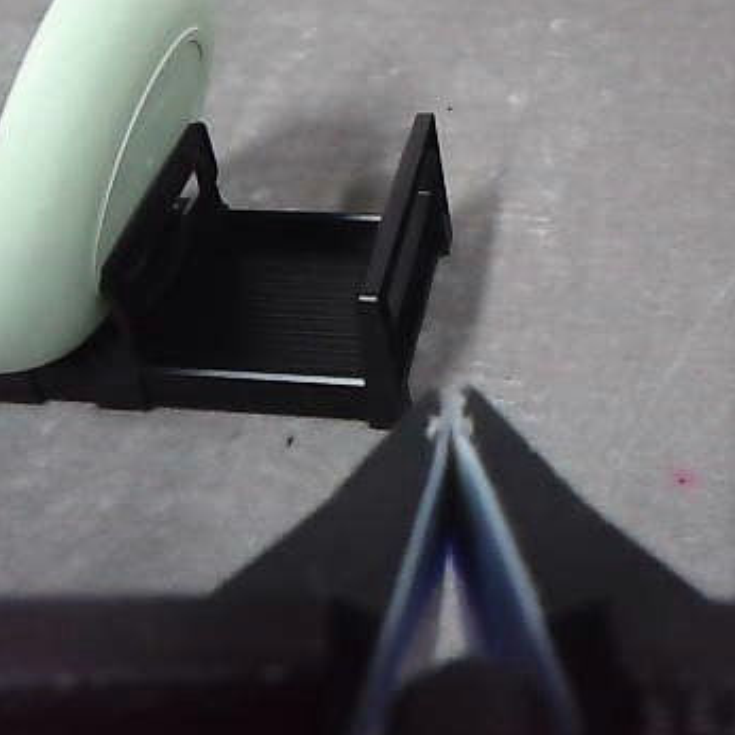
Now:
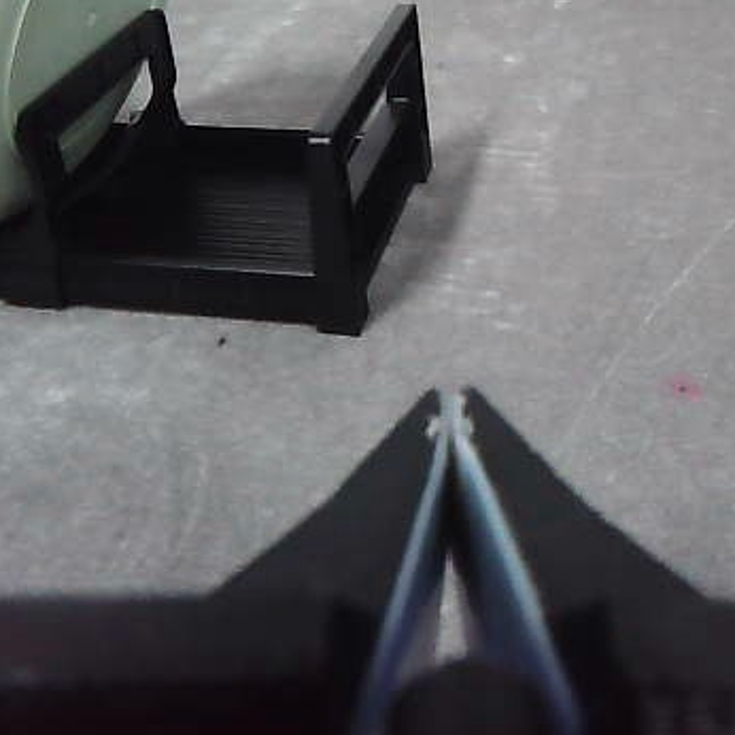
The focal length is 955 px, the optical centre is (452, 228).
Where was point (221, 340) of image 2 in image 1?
[290, 440]
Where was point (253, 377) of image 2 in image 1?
[322, 476]
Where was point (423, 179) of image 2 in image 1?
[446, 252]
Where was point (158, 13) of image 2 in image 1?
[198, 125]
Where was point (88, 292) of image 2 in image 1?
[169, 395]
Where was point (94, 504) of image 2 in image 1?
hidden
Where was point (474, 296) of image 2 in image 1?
[501, 385]
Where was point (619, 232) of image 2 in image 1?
[623, 309]
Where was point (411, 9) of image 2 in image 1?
[429, 117]
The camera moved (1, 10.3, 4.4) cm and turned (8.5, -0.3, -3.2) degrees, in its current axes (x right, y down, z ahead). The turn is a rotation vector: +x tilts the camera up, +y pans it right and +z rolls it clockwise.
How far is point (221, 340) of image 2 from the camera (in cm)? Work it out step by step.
Match in image 1: (290, 440)
Lens distortion: small
Corrected for the turn = (290, 440) rotated by (-8.5, 0.3, 3.2) degrees = (272, 585)
Disparity in y = 585 - 340 = 245 px
Pixels from centre = 585 - 228 = 357 px
Depth = (focal length * move down - pixels from centre * move ahead) / disparity = (955 * 10.3 - 357 * 4.4) / 245 = (9836.5 - 1570.8) / 245 = 8265.7 / 245 = 33.7 cm
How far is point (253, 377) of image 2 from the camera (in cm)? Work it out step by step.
Match in image 1: (322, 476)
Lens distortion: small
Corrected for the turn = (322, 476) rotated by (-8.5, 0.3, 3.2) degrees = (302, 626)
Disparity in y = 626 - 377 = 249 px
Pixels from centre = 626 - 228 = 398 px
Depth = (focal length * move down - pixels from centre * move ahead) / disparity = (955 * 10.3 - 398 * 4.4) / 249 = (9836.5 - 1751.2) / 249 = 8085.3 / 249 = 32.5 cm
